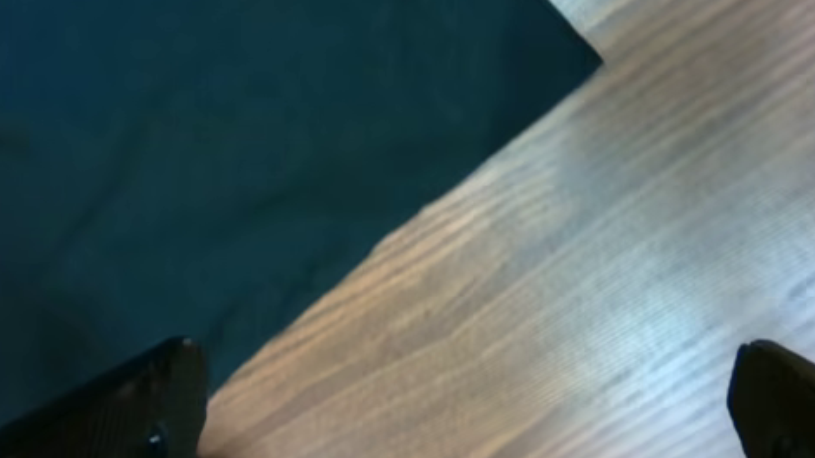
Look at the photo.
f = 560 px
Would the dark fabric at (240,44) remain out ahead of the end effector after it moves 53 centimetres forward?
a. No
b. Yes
a
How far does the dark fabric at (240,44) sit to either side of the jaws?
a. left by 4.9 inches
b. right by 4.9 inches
a
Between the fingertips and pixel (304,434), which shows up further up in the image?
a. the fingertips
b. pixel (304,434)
a
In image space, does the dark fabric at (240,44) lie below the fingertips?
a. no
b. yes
a
